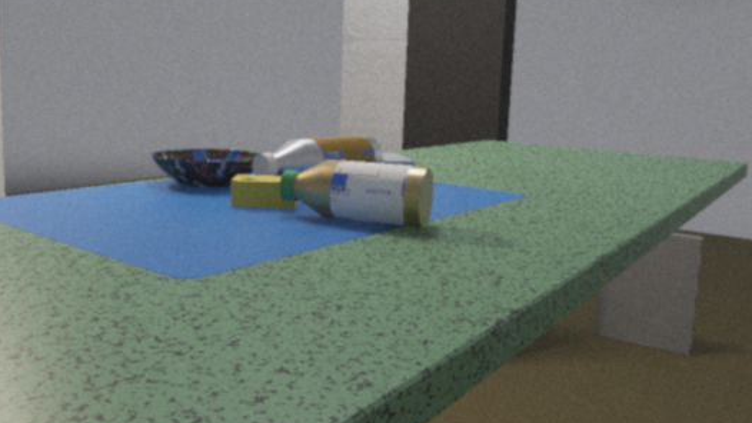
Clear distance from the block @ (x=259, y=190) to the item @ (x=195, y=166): 0.06 m
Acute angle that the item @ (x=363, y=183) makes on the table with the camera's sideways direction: 18 degrees
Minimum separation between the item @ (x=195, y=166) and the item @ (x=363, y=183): 0.13 m
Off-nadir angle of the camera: 79 degrees
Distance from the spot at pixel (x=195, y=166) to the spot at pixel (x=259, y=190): 0.12 m
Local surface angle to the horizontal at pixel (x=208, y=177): 41 degrees
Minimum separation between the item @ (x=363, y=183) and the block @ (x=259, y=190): 0.01 m
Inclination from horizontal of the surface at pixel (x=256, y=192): 90 degrees
